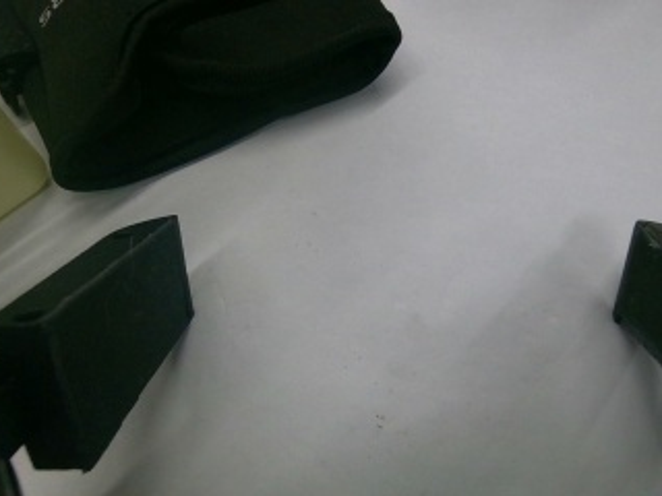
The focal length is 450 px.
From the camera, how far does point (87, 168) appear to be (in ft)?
0.345

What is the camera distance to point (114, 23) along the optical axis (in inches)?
3.99

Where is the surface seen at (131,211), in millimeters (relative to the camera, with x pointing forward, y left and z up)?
(109, 46, 8)

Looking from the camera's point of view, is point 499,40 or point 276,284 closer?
point 276,284

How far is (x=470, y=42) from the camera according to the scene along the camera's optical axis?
129 mm

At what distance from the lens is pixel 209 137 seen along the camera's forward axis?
113mm

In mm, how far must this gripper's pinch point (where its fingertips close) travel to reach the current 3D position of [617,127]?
69

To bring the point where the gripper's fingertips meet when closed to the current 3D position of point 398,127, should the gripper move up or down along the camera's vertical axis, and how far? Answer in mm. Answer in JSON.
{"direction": "up", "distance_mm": 38}

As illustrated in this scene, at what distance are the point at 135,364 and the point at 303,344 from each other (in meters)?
0.032

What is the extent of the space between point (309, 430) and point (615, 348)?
66 millimetres

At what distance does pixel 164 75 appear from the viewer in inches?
4.23

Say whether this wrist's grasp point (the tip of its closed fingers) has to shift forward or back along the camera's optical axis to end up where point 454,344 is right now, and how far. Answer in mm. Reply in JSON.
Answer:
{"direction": "back", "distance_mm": 20}

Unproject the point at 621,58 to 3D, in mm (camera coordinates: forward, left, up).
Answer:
(124, -86, 56)

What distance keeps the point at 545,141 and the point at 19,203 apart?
129 mm

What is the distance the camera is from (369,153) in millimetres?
113

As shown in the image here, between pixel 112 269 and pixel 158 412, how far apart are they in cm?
3.6

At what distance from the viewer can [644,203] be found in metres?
0.103

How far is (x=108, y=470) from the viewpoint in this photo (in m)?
0.086

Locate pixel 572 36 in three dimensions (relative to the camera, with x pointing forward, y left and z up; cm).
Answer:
(12.9, -7.3, 6.4)

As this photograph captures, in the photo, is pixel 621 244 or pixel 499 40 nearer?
pixel 621 244

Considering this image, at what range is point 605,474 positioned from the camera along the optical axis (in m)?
0.079

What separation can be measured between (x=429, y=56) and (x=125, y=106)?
81 mm

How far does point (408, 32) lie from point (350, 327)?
9.1cm

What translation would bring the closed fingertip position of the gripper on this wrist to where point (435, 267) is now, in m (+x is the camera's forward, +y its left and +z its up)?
(-0.012, -0.002, 0.002)

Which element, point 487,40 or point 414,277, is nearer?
point 414,277
